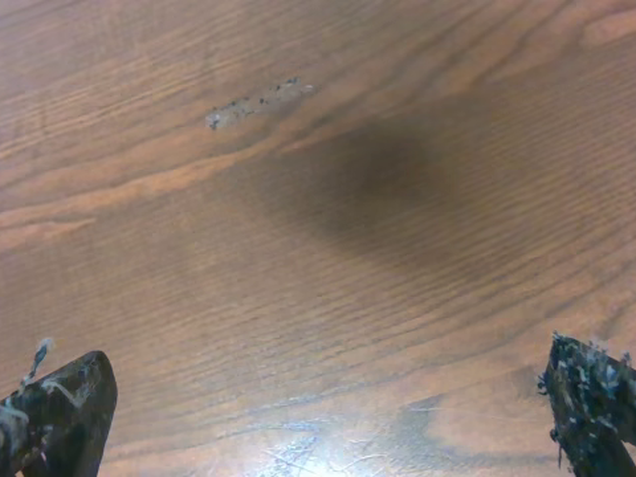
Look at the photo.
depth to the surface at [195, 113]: 0.317 meters.
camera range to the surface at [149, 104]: 0.324 meters.
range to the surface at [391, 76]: 0.304 meters.
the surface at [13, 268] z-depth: 0.308 meters.
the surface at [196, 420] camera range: 0.268 meters.
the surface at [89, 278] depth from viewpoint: 0.299 meters.
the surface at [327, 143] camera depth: 0.299 meters.
